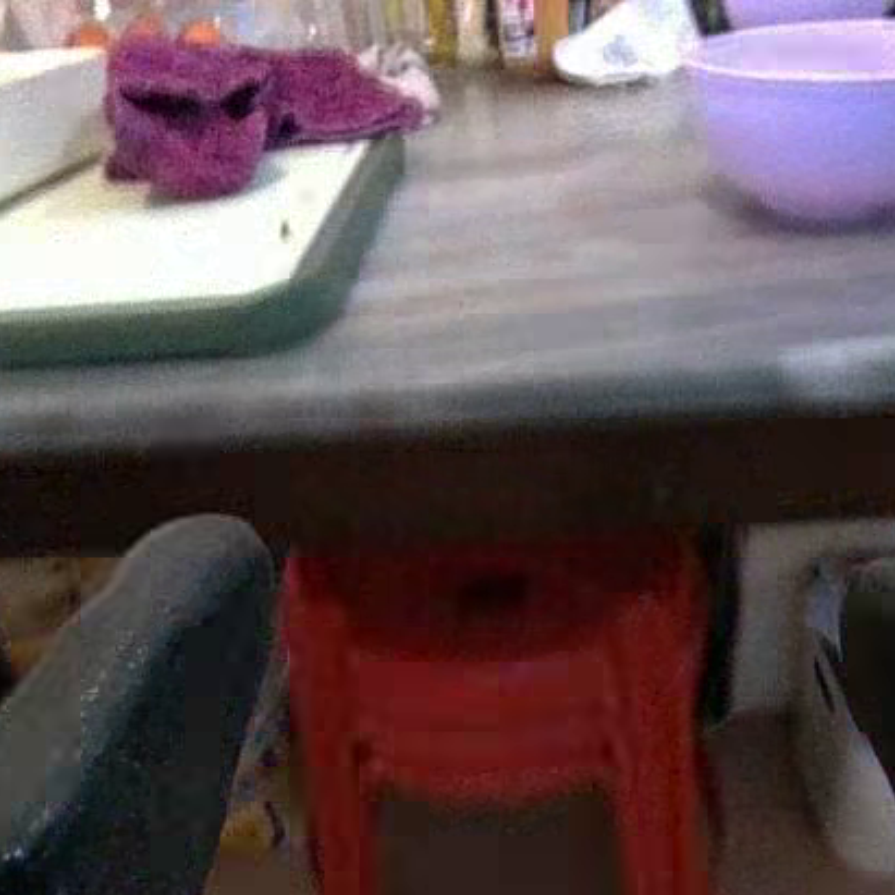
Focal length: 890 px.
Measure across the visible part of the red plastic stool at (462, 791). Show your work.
True size: about 28.9 cm
Endpoints: (309, 793), (697, 790)
Size in pixels = sqrt((697 - 309)^2 + (793 - 790)^2) = 388 px
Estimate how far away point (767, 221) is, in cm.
38.3
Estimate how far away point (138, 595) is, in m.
0.077
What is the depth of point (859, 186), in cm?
34.5
